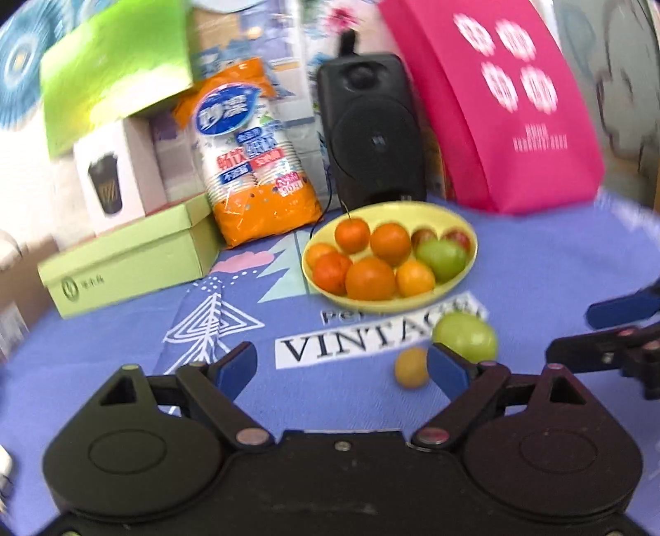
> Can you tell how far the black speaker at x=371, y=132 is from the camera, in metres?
~0.372 m.
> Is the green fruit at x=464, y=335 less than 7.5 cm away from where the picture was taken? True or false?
False.
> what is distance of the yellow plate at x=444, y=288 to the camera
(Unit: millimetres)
~239 mm.
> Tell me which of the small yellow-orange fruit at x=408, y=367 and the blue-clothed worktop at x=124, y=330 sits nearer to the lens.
The small yellow-orange fruit.
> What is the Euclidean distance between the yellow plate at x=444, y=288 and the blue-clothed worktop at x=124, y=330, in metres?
~0.346 m.
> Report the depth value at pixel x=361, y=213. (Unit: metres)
~0.388 m.
